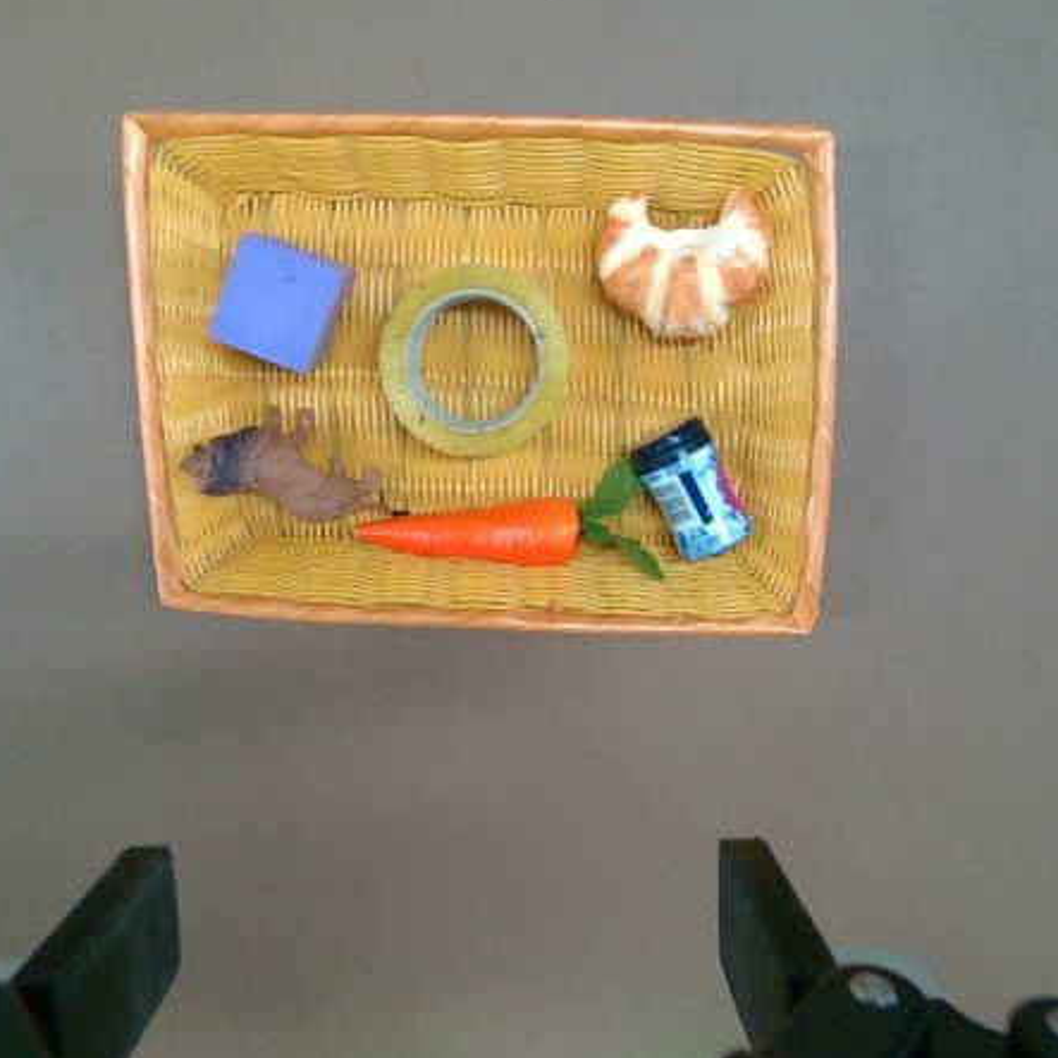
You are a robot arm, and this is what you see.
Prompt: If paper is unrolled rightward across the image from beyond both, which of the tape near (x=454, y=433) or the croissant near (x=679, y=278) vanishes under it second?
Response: The croissant.

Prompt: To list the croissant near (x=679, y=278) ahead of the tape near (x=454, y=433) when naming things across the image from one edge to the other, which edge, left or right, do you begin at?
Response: Right.

